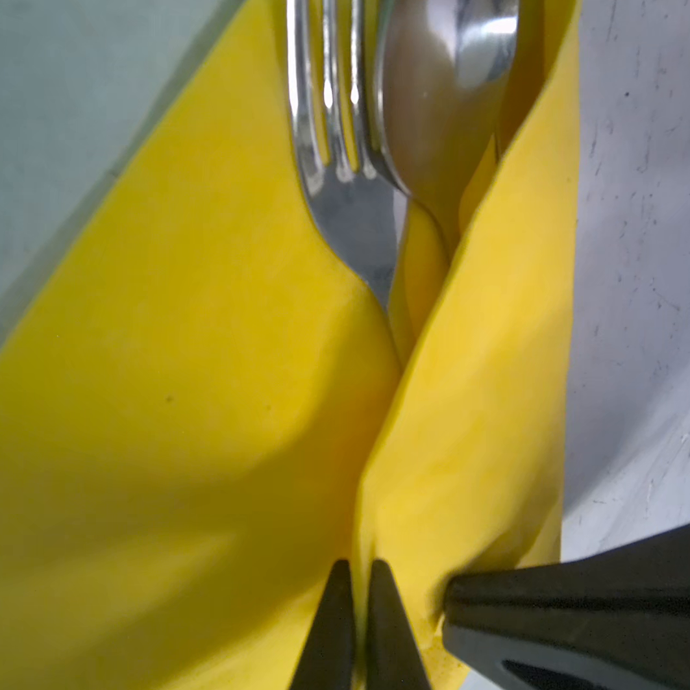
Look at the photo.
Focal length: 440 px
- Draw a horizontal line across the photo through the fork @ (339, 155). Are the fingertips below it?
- Yes.
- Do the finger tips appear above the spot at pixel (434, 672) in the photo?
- Yes.
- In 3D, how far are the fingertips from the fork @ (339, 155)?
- 8.3 centimeters.
